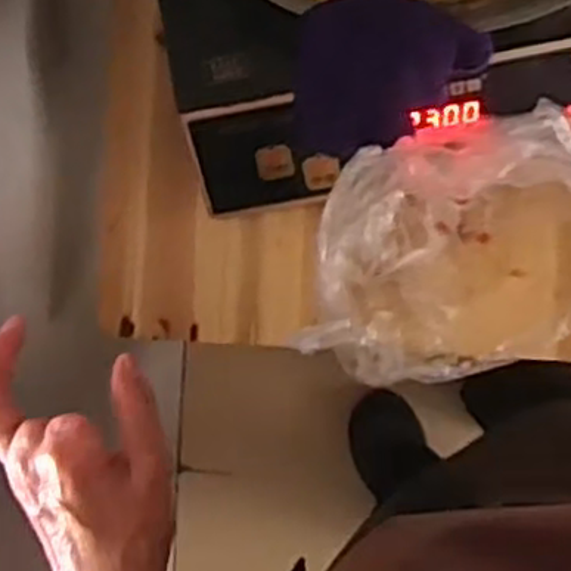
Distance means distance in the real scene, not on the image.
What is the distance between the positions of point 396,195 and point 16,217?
0.26 m

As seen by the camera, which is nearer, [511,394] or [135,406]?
[135,406]

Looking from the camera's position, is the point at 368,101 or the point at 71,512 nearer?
the point at 71,512

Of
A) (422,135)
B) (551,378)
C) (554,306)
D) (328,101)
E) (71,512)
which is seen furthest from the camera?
(551,378)

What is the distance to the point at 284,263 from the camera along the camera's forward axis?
0.71m

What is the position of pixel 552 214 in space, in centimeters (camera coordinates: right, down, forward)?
(18.6, -5.0, 68.6)

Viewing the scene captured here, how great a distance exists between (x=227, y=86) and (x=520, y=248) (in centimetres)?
24.1

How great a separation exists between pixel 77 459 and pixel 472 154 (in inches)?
12.73

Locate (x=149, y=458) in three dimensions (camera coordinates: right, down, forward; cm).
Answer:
(-5.8, 7.3, 41.6)

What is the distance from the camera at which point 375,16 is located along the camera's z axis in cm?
50.8

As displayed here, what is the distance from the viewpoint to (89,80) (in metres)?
0.76

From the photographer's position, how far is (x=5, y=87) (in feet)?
2.00

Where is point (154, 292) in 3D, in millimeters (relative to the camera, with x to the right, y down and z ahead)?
(-98, 5, 719)

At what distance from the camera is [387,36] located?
0.51m

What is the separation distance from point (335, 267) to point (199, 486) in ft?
2.40

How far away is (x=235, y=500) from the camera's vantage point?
4.211 feet

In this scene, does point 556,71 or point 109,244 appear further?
point 109,244

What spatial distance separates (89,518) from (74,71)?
44.3 centimetres

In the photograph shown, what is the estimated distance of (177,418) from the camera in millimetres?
1261

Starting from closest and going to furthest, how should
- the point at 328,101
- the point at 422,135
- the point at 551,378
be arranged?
the point at 328,101
the point at 422,135
the point at 551,378

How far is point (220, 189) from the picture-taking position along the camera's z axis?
0.66 metres

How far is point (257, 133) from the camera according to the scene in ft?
2.09

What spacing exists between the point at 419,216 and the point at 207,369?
67.8 cm
